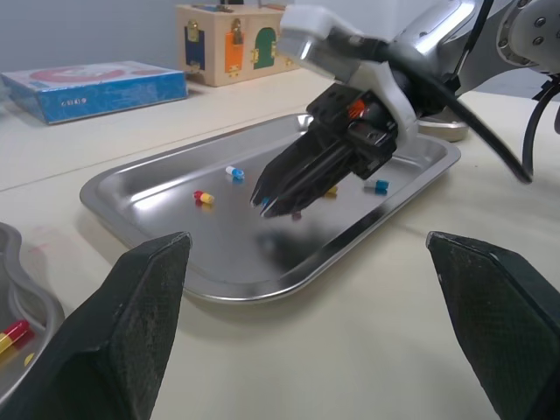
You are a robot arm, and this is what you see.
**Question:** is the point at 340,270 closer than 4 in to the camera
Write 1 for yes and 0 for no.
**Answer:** 0

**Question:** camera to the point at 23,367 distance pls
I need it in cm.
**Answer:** 15.2 cm.

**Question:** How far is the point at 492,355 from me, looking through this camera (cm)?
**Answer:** 7.3 cm.

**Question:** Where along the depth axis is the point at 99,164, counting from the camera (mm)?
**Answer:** 360 mm.

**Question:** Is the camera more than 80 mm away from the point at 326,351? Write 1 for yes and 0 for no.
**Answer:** 1

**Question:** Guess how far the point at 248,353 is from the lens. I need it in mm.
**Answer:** 164 mm.

